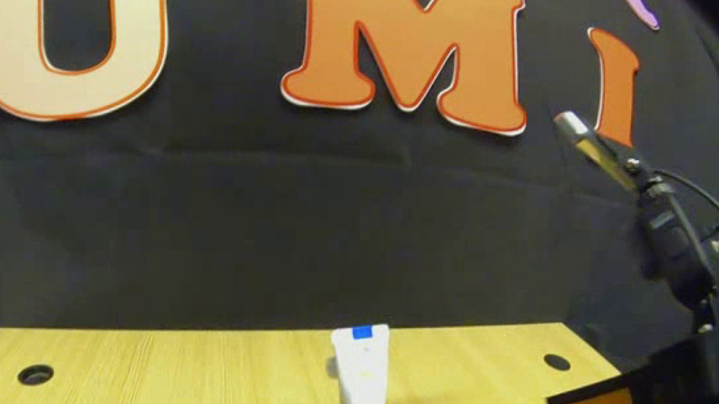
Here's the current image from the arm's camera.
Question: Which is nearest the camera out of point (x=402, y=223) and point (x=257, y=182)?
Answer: Going with point (x=257, y=182).

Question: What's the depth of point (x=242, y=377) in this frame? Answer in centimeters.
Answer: Point (x=242, y=377) sits about 47.8 centimetres away.

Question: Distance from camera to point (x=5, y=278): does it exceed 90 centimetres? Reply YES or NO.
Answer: NO

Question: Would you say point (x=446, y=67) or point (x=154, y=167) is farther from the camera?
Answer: point (x=446, y=67)

